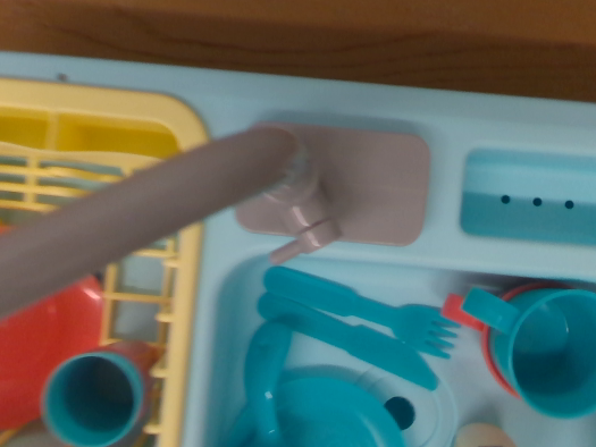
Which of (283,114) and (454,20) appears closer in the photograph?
(283,114)

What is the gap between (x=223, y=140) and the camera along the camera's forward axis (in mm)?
173

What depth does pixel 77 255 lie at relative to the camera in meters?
0.15

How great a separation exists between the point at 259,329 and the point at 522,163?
16.0 centimetres

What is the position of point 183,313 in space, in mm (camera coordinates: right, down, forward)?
(-51, 40, 310)

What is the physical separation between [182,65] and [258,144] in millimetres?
260

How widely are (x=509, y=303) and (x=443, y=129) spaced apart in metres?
0.09

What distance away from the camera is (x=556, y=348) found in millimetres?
352

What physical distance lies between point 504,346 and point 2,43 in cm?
33.7

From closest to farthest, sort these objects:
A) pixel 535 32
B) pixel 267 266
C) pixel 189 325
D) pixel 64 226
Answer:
pixel 64 226 < pixel 189 325 < pixel 267 266 < pixel 535 32

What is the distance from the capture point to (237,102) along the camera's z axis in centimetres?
31.5

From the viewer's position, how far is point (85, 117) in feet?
1.04

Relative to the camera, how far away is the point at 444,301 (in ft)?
1.22

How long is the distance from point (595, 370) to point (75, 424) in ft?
0.79

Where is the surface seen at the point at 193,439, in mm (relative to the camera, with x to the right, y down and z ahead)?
(-47, 98, 316)

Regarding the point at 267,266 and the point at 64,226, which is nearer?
the point at 64,226

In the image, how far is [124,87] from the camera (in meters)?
0.32

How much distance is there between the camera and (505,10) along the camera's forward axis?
0.41 m

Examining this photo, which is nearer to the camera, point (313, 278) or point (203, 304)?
point (203, 304)

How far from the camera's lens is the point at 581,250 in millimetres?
313

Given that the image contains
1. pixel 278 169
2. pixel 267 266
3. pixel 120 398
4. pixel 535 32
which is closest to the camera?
pixel 278 169

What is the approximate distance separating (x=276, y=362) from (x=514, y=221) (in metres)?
0.14

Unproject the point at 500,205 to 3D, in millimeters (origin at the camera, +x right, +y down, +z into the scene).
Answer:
(103, -9, 354)
